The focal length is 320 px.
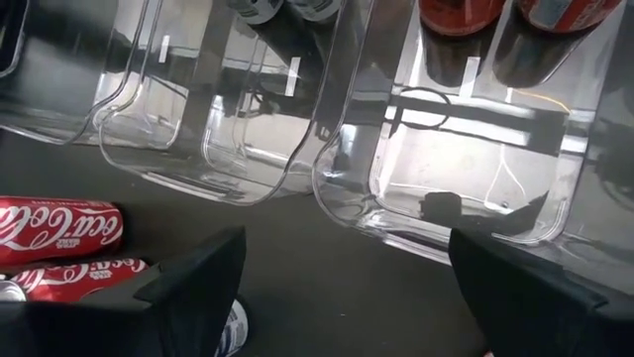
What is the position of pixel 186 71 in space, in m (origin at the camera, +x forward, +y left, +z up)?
(0.364, 0.150, 0.123)

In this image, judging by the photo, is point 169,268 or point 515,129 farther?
point 515,129

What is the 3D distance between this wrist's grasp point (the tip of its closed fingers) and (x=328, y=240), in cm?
18.5

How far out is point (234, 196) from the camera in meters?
0.22

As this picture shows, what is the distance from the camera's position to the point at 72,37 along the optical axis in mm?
441

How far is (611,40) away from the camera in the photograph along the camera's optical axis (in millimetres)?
230

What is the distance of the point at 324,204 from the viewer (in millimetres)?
182

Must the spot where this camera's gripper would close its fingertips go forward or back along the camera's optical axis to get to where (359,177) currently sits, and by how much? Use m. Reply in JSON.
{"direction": "forward", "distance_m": 0.176}

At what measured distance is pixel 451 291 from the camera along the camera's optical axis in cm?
25.2

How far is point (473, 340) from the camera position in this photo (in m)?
0.24

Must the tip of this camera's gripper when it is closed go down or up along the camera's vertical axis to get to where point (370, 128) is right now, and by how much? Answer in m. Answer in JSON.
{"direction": "up", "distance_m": 0.064}

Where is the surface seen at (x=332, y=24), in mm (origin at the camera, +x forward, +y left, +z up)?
(307, -14, 150)

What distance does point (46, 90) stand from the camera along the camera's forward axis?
1.479 feet

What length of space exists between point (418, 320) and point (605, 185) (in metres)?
0.17

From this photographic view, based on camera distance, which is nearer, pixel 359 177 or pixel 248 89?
pixel 359 177

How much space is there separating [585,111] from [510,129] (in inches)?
1.96

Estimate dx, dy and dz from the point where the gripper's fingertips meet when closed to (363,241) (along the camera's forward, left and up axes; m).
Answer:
(0.171, -0.029, -0.035)

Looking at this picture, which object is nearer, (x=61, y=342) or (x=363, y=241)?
(x=61, y=342)

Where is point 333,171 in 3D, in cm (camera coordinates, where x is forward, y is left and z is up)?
(29.4, -1.4, 0.8)

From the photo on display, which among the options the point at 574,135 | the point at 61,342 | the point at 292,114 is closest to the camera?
the point at 61,342

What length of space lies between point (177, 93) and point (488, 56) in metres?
0.32

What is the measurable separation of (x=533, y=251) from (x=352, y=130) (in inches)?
6.72

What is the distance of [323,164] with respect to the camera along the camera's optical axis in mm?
298

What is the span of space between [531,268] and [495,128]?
8.18 inches

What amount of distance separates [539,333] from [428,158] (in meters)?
0.21

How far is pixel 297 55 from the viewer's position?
31.7 centimetres

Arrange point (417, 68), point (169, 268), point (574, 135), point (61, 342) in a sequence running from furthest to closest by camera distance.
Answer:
point (417, 68) → point (574, 135) → point (169, 268) → point (61, 342)
